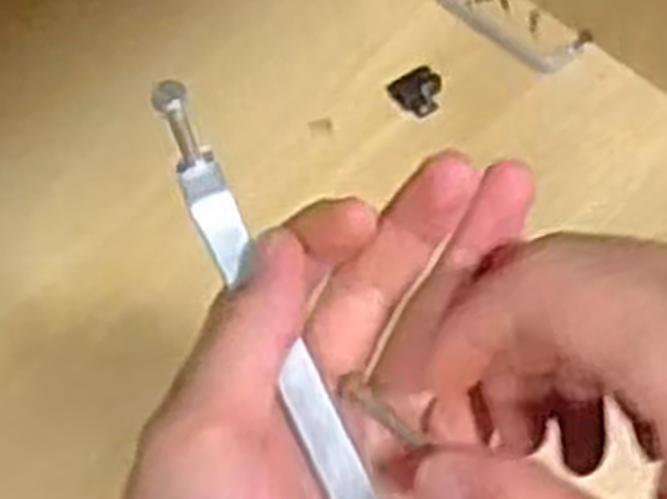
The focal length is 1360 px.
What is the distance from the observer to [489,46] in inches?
31.14

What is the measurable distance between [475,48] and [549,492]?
0.544 m

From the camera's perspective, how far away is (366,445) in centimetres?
32.2

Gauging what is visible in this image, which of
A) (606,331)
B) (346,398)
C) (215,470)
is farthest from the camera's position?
(346,398)

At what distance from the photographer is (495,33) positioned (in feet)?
2.632

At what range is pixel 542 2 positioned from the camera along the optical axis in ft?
2.649

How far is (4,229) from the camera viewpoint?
0.775m

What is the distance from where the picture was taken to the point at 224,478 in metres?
0.284

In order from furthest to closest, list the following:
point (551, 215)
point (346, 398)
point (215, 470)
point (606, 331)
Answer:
point (551, 215) → point (346, 398) → point (215, 470) → point (606, 331)

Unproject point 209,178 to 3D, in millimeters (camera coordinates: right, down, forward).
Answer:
(-30, -17, 333)

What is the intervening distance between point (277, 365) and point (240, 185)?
454 millimetres

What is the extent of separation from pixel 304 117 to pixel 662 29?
0.207 m

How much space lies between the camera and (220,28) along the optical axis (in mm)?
813

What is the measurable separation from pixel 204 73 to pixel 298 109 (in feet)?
0.197

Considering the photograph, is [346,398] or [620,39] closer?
[346,398]

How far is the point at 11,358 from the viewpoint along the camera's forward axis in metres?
0.726

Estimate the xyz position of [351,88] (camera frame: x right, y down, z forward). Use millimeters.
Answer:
(11, -94, 788)

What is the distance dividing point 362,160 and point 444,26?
4.07 inches

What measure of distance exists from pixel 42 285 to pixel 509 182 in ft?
1.536

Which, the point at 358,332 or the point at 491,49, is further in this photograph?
the point at 491,49

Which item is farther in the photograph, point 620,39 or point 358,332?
point 620,39

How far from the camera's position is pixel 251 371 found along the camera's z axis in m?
0.303

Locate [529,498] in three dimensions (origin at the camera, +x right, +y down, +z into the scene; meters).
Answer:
(0.040, 0.051, 0.277)
